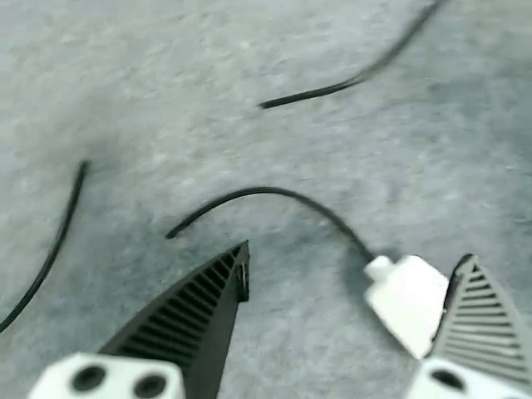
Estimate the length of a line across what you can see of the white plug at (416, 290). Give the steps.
Real size ~ 3.3 cm
Endpoints: (382, 322), (438, 271)
Apparent size = sqrt((438 - 382)**2 + (322 - 271)**2) = 76 px
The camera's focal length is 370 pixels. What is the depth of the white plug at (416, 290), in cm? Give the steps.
Distance = focal length * real size / apparent size = 370 * 3.3 / 76 = 16.1 cm
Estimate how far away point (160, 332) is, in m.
0.09
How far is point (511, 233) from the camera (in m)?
0.16
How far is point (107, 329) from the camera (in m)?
0.20
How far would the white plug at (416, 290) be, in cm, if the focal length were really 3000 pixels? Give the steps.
Distance = focal length * real size / apparent size = 3000 * 3.3 / 76 = 130.3 cm
